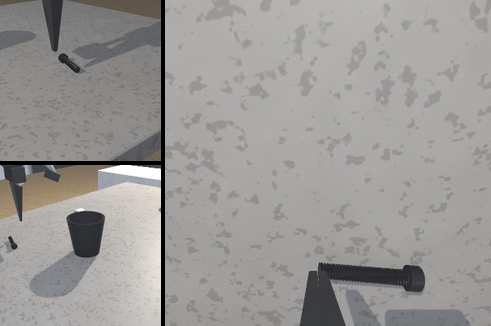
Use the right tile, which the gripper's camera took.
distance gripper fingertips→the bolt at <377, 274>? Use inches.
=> 2.6
